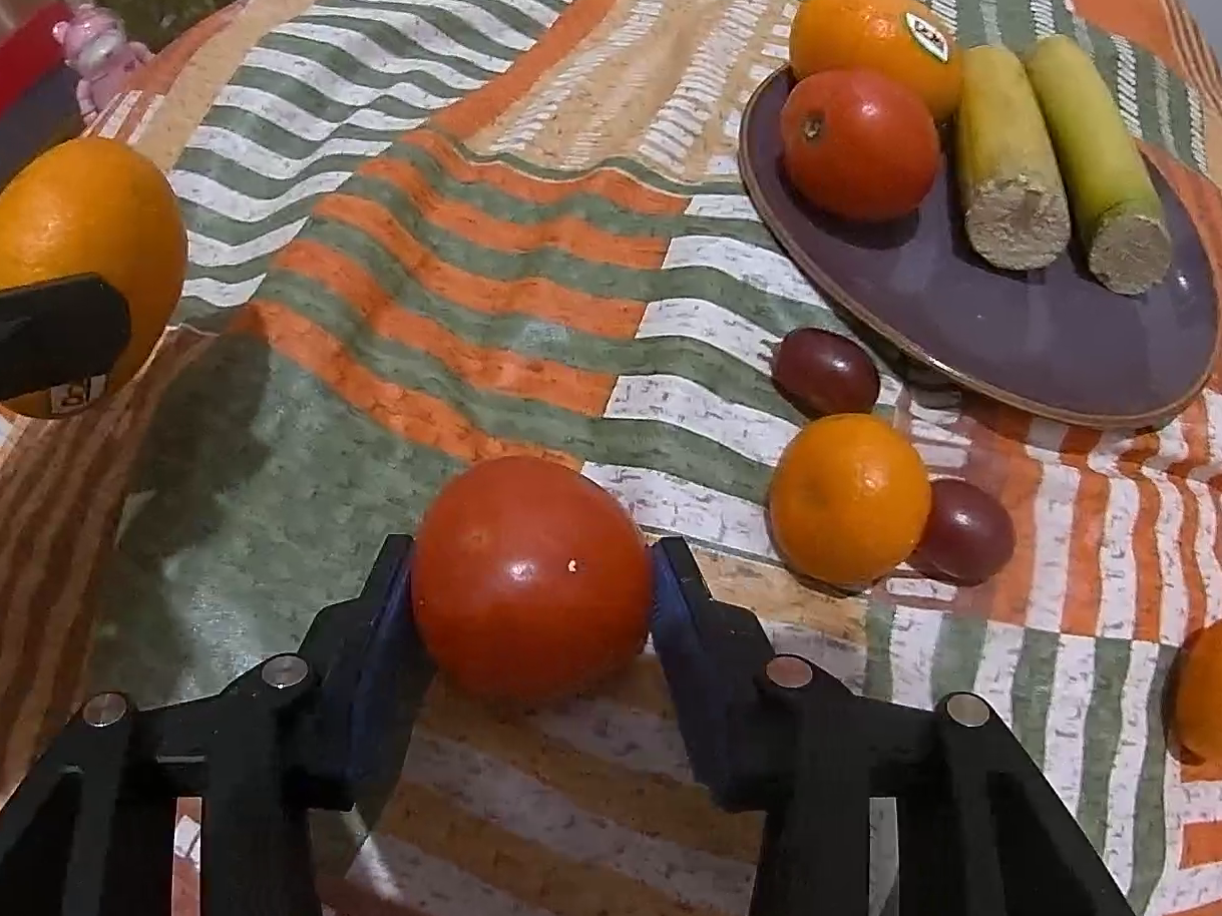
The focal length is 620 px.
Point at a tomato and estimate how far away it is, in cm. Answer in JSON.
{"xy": [528, 579], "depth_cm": 9.3}
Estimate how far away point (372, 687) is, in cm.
7.7
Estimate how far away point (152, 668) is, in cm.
11.8
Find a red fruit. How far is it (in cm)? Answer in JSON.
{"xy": [862, 154], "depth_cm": 14.4}
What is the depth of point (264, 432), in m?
0.145
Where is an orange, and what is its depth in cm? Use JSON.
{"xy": [851, 493], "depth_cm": 10.2}
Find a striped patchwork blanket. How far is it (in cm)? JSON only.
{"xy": [473, 226], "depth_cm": 19.9}
